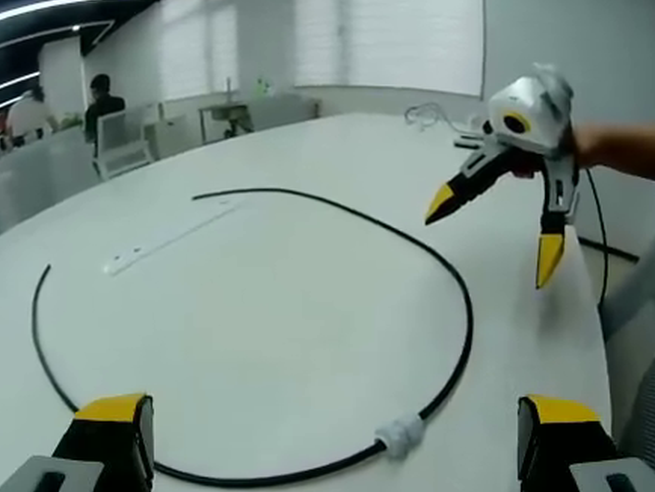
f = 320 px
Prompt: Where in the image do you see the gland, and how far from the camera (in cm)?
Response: (399, 433), 17.4 cm

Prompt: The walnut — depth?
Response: I'd need a view that shows the walnut, and this one doesn't.

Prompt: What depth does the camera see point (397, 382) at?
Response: 22.7 cm.

